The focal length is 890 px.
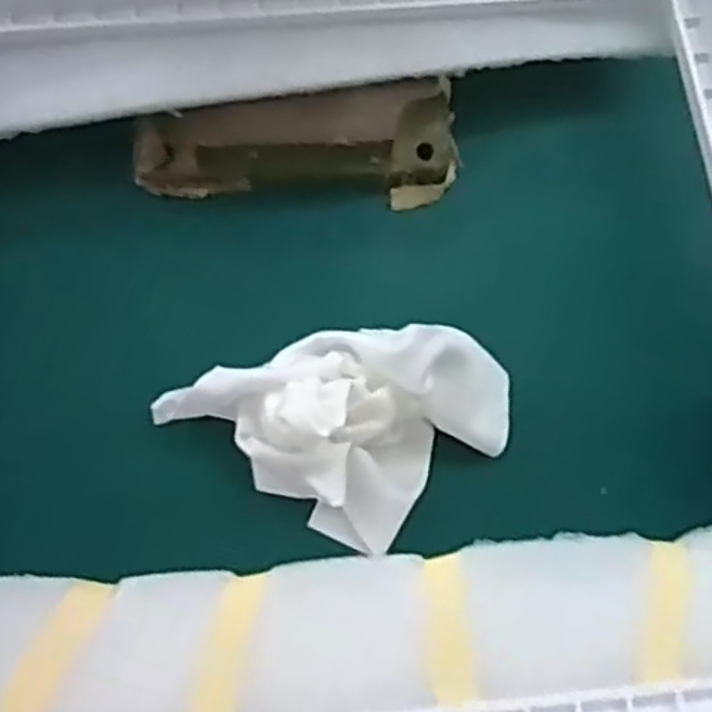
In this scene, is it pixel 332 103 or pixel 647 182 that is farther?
pixel 647 182

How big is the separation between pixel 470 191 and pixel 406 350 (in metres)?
0.097

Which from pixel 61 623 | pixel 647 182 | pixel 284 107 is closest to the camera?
pixel 61 623

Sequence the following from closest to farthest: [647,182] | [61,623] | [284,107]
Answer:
1. [61,623]
2. [284,107]
3. [647,182]

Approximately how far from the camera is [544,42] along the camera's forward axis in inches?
13.06

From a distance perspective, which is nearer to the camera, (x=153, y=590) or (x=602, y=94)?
(x=153, y=590)

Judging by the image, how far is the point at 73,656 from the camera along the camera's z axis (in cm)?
27.5

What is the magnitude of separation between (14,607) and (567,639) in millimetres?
167

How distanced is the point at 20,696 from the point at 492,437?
0.568 feet

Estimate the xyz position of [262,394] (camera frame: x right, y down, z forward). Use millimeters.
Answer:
(-33, 12, 309)

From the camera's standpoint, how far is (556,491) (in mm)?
340

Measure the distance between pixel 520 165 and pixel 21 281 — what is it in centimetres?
20.6

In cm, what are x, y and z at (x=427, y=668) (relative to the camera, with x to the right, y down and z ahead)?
(2.0, 9.1, 28.3)

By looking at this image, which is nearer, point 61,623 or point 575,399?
point 61,623

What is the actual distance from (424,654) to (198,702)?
0.068 meters

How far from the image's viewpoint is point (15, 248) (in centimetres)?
33.3

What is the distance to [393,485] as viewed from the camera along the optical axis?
1.063 ft

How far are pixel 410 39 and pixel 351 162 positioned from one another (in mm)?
51

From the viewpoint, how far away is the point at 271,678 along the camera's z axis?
0.907 feet

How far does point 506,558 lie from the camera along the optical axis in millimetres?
295

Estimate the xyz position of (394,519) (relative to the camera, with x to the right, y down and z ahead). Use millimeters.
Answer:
(13, 55, 325)

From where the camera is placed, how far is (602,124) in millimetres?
376

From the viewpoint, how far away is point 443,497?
333 millimetres
